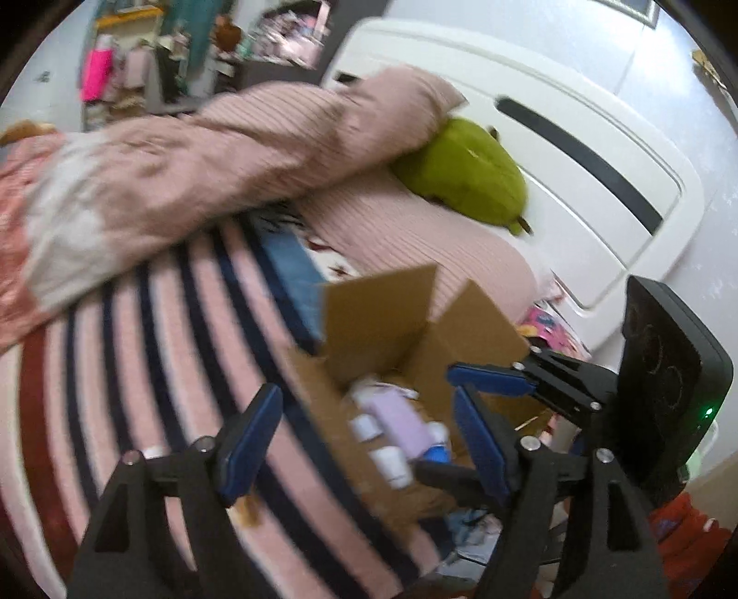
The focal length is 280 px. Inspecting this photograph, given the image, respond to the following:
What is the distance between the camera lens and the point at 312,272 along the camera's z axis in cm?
45.5

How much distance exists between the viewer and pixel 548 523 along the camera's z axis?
0.04 m

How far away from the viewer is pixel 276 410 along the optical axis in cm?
10.9

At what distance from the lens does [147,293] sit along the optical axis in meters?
0.32

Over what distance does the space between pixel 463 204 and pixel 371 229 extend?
235 millimetres

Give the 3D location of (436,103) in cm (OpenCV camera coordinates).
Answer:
(13.7, -42.0, 44.7)

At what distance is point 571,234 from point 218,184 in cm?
72.2

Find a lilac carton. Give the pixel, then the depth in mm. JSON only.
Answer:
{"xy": [401, 419], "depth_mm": 297}

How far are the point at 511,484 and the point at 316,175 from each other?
1.696ft

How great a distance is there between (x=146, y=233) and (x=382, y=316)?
0.35 metres

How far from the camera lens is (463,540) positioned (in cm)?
24.8

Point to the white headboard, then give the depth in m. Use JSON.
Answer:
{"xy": [577, 138], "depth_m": 0.444}

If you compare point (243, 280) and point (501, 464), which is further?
point (243, 280)

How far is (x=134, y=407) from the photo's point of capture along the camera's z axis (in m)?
0.22

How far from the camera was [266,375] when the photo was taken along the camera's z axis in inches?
12.51

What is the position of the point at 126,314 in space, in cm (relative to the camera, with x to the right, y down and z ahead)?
(-33.5, 0.4, 28.7)

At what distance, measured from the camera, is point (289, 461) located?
0.856ft

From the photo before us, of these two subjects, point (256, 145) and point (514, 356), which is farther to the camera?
point (256, 145)

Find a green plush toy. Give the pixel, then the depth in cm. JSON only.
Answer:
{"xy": [461, 175], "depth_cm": 51.8}

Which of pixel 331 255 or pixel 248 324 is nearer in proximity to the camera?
pixel 248 324

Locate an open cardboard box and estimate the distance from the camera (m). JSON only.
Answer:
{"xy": [378, 318], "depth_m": 0.257}

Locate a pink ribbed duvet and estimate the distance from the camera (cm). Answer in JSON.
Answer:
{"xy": [208, 152], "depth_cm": 32.3}
